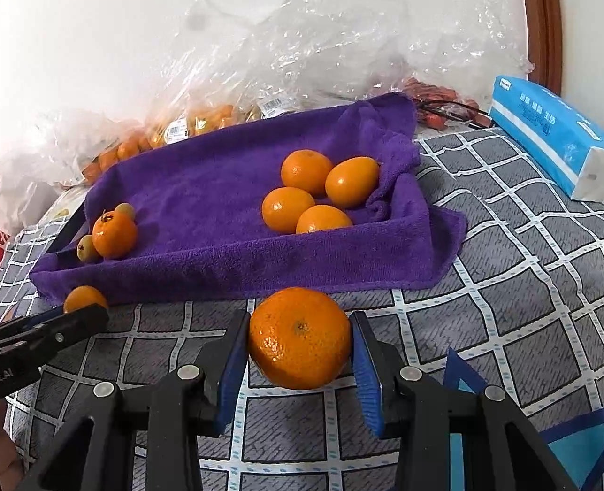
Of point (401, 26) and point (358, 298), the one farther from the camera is point (401, 26).
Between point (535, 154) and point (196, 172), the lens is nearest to point (535, 154).
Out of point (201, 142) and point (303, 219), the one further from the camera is point (201, 142).
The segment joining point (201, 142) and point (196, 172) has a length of 37 mm.
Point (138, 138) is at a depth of 432 mm.
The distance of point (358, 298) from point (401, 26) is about 281 mm.
